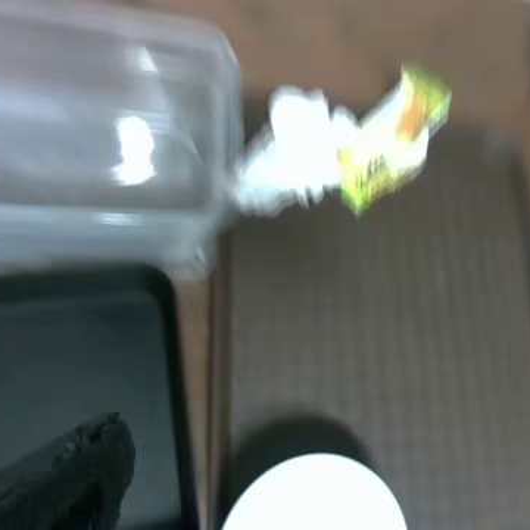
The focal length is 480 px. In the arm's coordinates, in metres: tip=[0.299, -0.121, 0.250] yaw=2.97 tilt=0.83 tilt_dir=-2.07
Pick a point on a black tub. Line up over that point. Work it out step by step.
Black tub: at (12, 384)
Where the gripper would land: (211, 426)
Error right in the picture ≈ -0.125 m
Error up in the picture ≈ 0.023 m
Picture right, in the arm's axes = (cos(yaw), sin(yaw)) = (cos(2.97), sin(2.97)) = (-0.985, 0.171)
Picture up, in the arm's axes = (-sin(yaw), cos(yaw)) = (-0.171, -0.985)
Move = error right * picture right + error up * picture up = -0.125 * (-0.985, 0.171) + 0.023 * (-0.171, -0.985) = (0.119, -0.044) m
New position = tip + move = (0.299, -0.121) + (0.119, -0.044) = (0.418, -0.165) m
Length of the move = sqrt(0.119^2 + (-0.044)^2) = 0.127 m
Lined up before moving (within 0.02 m)? 0.127 >= 0.02, so no
